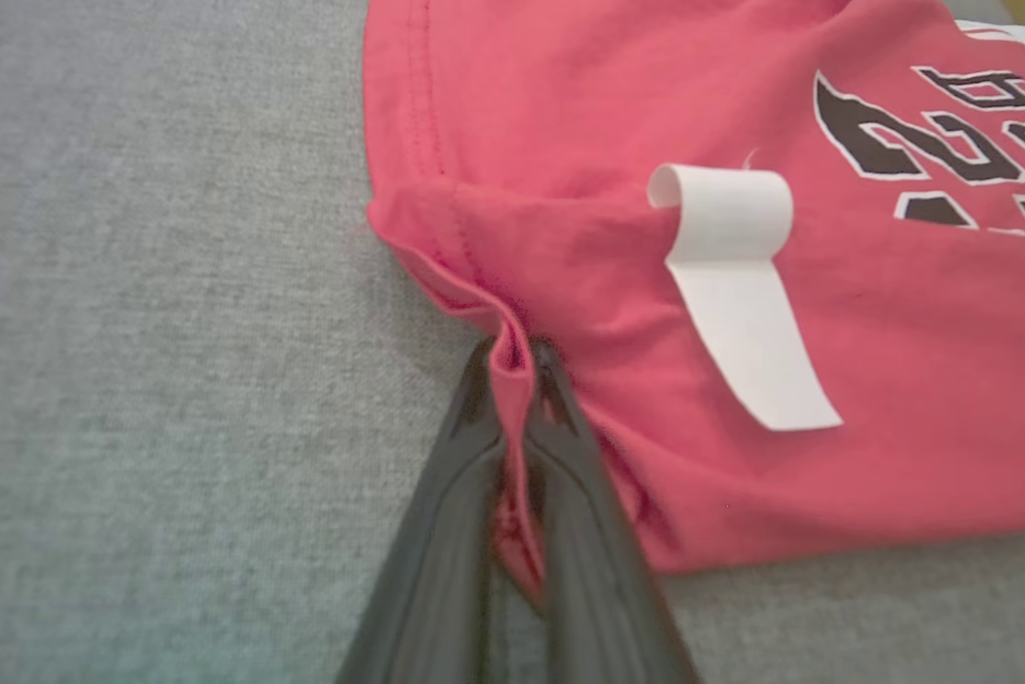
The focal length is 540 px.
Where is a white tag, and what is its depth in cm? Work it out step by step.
Location: (736, 300)
Opposite edges: (714, 168), (771, 429)
Span in pixels = √((771 − 714)² + (429 − 168)²) = 267 px
True span ≈ 4.9 cm
Depth = focal length × true span ÷ span in pixels = 540 × 4.9 ÷ 267 = 9.9 cm
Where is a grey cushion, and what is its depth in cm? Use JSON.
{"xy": [83, 279], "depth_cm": 9.1}
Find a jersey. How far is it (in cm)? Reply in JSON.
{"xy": [577, 112], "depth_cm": 14.2}
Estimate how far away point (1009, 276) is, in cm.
12.7
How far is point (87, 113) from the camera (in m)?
0.111
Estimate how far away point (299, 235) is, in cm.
10.5
